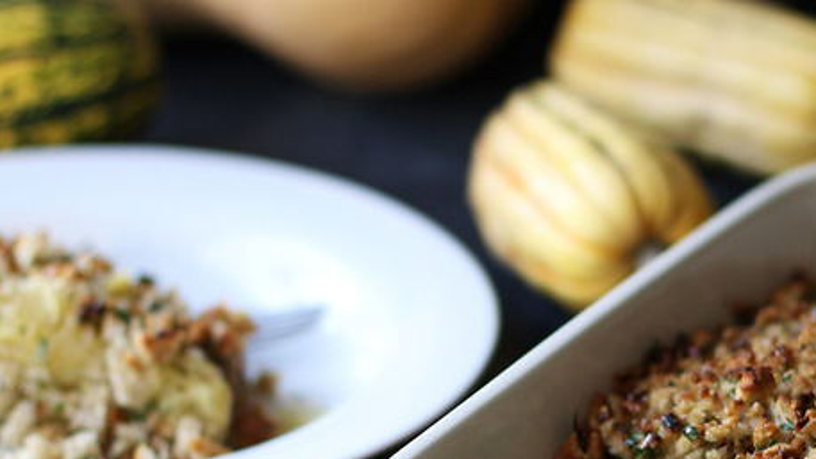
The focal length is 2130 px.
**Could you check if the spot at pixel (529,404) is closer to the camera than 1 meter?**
Yes.

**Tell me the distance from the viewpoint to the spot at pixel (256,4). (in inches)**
The camera is 44.8 inches from the spot at pixel (256,4).

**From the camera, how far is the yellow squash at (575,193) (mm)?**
It's 925 millimeters away.

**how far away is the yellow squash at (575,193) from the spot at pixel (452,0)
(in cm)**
Just about 24.6 centimeters.

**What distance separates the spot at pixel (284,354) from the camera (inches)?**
The camera is 35.7 inches from the spot at pixel (284,354).

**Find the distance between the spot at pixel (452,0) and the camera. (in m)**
About 1.126 meters from the camera.

